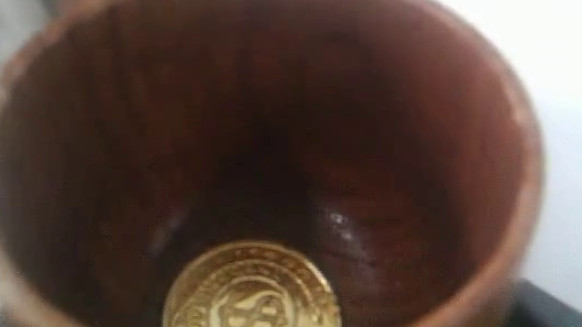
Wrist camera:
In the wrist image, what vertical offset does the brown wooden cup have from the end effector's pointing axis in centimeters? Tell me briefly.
4.6 centimeters up relative to the gripper axis.
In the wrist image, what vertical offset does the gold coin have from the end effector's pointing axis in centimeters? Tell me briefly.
0.6 centimeters up relative to the gripper axis.
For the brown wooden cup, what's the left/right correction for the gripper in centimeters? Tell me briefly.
It comes to 1.0 centimeters to the right.
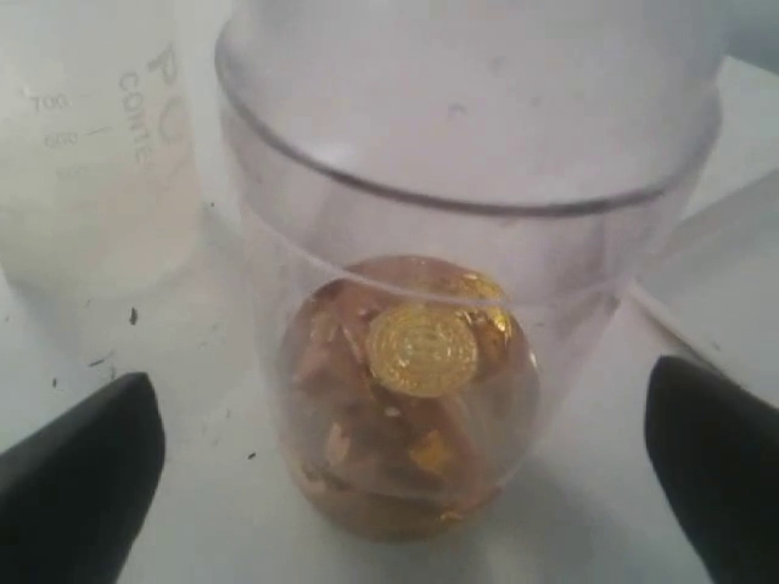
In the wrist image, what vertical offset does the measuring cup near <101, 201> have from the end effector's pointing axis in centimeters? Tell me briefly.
1.6 centimeters up relative to the gripper axis.
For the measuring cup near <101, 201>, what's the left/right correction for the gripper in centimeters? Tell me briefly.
It comes to 10.9 centimeters to the left.
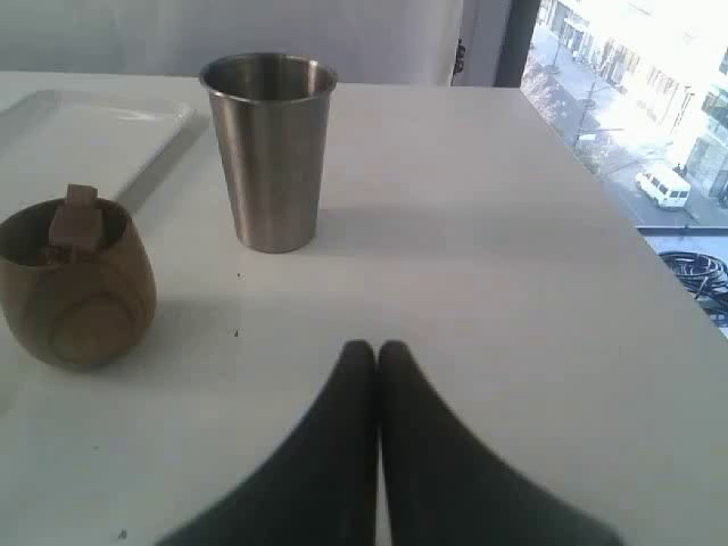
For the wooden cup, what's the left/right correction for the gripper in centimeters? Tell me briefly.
It comes to 14.5 centimeters to the left.
